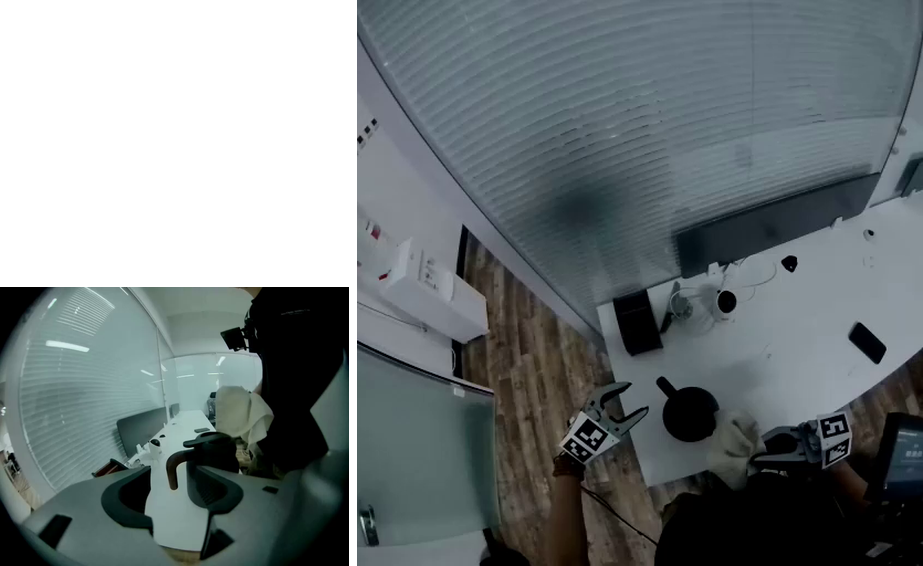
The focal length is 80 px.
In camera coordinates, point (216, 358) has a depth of sixty-six inches.
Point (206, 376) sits seventy-five inches from the camera.
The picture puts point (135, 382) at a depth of twenty-three inches.
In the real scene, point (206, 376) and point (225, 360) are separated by twenty-nine inches, point to point.
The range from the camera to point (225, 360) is sixty-five inches.
